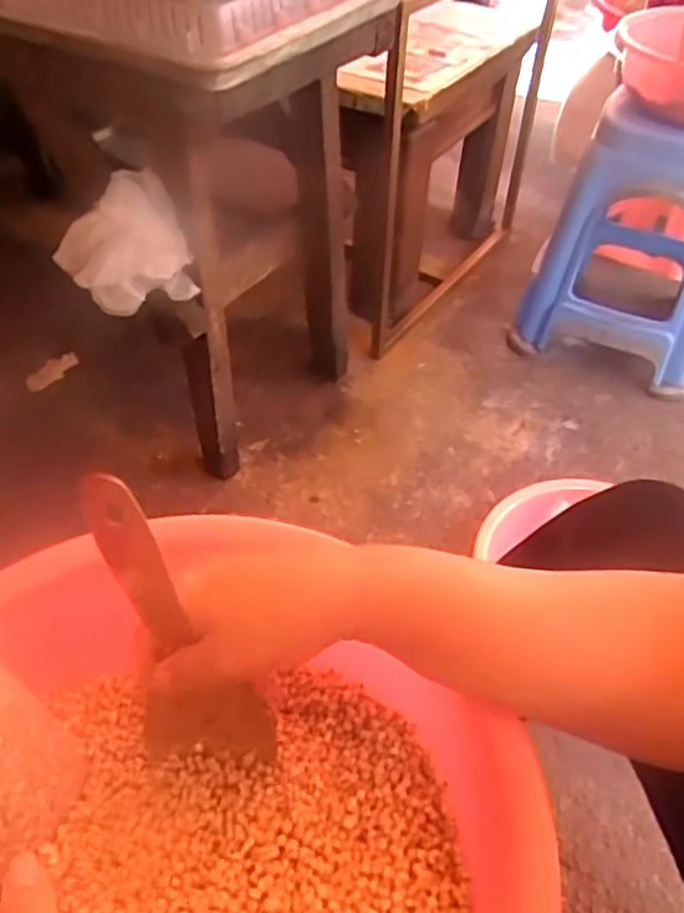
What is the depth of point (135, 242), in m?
0.774
